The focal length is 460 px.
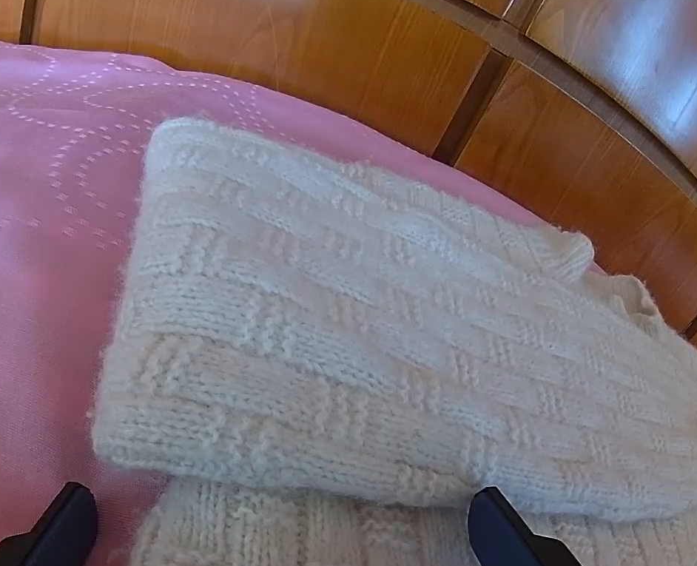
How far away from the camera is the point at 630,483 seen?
132 mm

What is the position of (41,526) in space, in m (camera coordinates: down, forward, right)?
(0.045, 0.064, -0.059)

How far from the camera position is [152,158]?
14.1 centimetres

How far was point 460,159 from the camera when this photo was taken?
0.372 meters

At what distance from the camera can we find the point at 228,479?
0.277ft

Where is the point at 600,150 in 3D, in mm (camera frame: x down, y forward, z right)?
(-126, 351, 224)

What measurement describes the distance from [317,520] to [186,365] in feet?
0.144

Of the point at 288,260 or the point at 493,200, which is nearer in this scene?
the point at 288,260

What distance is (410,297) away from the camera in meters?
0.140

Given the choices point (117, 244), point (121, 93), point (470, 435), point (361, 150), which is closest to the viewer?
point (470, 435)

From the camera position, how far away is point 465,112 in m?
0.348

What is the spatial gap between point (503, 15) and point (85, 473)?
37.8 cm

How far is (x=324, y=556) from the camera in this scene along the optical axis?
0.084 metres

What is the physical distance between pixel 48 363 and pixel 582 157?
1.339 feet

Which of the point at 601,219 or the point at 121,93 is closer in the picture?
the point at 121,93

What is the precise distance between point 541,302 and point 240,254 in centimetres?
13.6

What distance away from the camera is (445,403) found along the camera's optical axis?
0.376 ft

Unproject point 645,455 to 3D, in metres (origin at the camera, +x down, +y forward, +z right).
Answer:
(0.062, 0.149, 0.125)

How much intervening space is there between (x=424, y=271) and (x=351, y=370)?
0.203 ft

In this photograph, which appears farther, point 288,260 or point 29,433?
point 288,260

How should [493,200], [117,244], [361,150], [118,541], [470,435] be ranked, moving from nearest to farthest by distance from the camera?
[118,541]
[470,435]
[117,244]
[361,150]
[493,200]

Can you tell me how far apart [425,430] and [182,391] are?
5.7cm

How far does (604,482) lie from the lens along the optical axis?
12.5 cm
